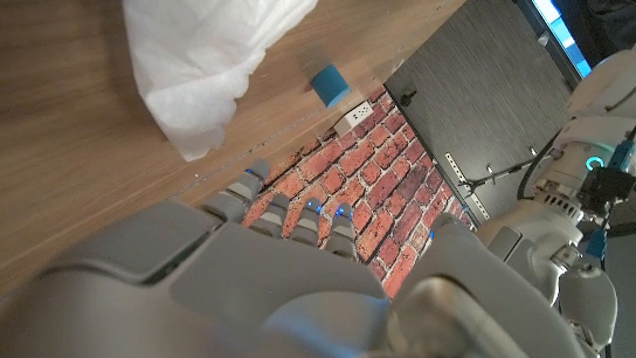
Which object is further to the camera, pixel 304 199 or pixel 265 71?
pixel 304 199

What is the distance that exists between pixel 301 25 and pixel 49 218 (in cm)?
22.2

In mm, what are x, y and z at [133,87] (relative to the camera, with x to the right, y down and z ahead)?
(-98, -45, 145)

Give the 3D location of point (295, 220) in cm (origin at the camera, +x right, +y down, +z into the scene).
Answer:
(-5.8, 10.2, 69.3)

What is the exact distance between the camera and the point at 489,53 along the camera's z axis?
5.239 feet

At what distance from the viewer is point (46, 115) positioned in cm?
12.4

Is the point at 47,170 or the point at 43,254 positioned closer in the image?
the point at 47,170

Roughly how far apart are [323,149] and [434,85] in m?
1.376

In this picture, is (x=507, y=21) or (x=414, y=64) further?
(x=414, y=64)

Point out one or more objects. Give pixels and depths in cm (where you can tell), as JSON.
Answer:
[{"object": "cap", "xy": [330, 83], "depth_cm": 32.8}, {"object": "filter", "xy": [212, 29]}]

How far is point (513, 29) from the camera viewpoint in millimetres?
1500

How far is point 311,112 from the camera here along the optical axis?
0.477 m

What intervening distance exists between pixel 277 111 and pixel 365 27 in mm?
142

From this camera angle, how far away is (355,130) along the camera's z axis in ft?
3.061

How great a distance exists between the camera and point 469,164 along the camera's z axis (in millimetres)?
1901

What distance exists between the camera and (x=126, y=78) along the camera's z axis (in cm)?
13.7

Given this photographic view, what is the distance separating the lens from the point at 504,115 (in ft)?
5.516

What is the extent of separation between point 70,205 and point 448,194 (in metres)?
1.101
